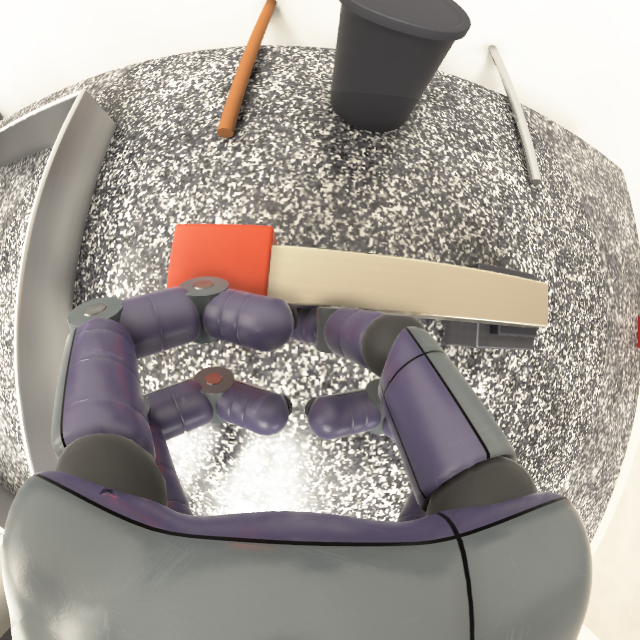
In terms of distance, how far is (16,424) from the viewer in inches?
7.65

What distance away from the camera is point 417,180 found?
23.0 centimetres

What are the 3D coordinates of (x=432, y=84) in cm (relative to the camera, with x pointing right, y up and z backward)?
(12.7, 26.7, -23.6)

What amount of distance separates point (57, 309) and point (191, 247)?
0.185 m

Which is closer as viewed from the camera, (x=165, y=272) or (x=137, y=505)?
(x=137, y=505)

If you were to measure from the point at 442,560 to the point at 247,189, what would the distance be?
250 millimetres

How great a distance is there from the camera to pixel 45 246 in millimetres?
160

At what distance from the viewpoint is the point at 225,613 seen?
0.015 metres

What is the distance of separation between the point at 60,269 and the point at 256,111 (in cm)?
23.2

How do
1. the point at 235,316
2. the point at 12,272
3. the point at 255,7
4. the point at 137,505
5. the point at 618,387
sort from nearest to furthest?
1. the point at 137,505
2. the point at 235,316
3. the point at 12,272
4. the point at 255,7
5. the point at 618,387

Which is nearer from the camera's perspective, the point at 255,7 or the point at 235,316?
the point at 235,316

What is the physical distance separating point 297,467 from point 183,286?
0.182m

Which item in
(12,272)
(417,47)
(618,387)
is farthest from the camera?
(618,387)

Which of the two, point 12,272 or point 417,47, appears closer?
point 417,47

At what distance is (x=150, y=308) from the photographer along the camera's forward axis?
3.28 inches

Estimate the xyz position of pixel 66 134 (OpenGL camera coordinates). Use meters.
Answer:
(-0.220, 0.161, -0.146)

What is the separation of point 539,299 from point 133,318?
0.657 feet

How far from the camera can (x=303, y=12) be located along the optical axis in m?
0.237

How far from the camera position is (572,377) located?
240 mm

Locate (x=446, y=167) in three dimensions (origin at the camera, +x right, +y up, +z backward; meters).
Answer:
(0.120, 0.145, -0.233)

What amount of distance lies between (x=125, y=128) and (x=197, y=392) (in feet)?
0.974

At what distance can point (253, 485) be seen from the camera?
215mm

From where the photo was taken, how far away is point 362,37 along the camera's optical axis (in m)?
0.125
